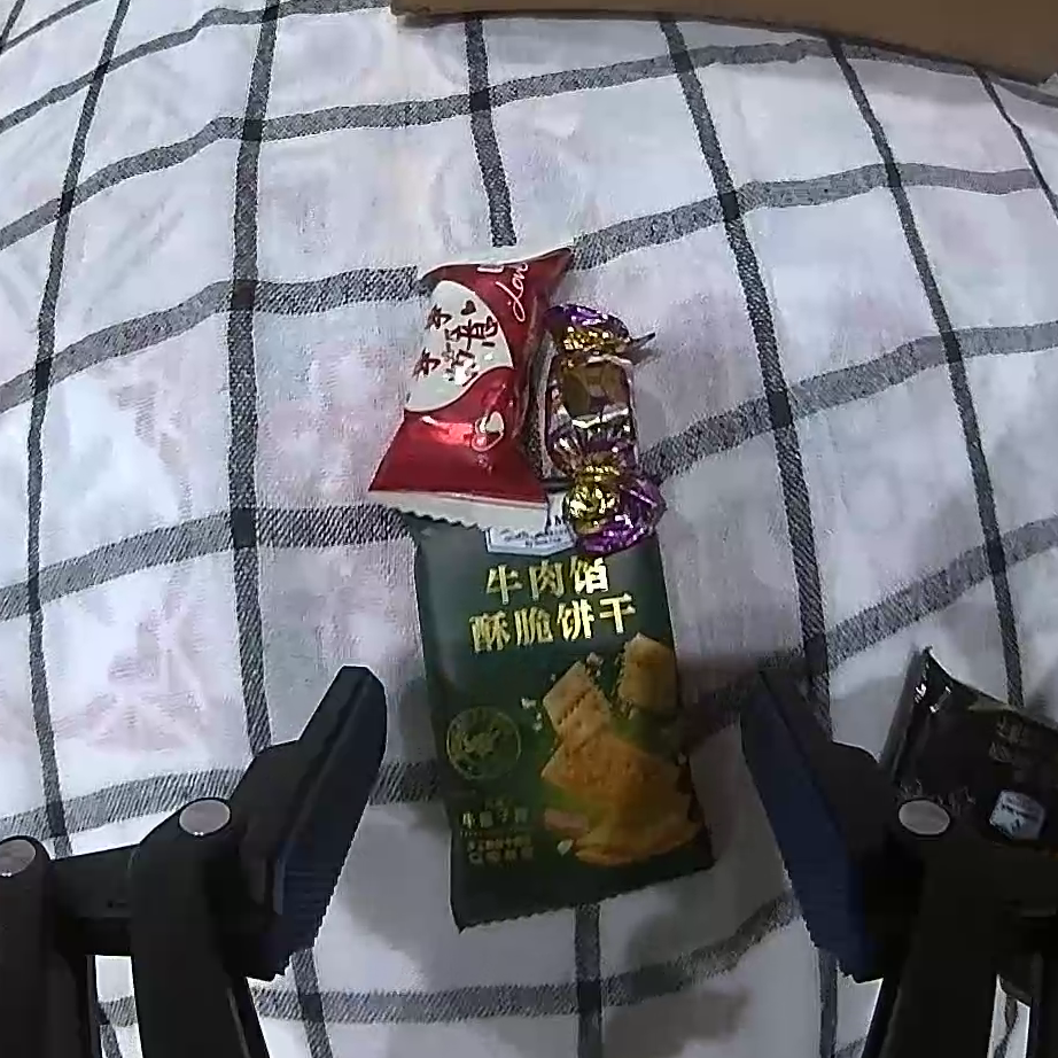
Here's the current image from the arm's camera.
Does a 1 inch opening suffice to grasp the green cracker packet at (549, 645) across its width?
Options: No | Yes
Answer: No
depth from camera for the purple-wrapped candy at (613, 500)
Options: 0.7 inches | 1.4 inches | 2.6 inches | 5.0 inches
Answer: 5.0 inches
Estimate, in the real 3D scene, the distance from the purple-wrapped candy at (613, 500) to the checked cloth at (988, 387).
Options: 7.7 inches | 2.5 inches | 1.5 inches | 4.4 inches
Answer: 4.4 inches
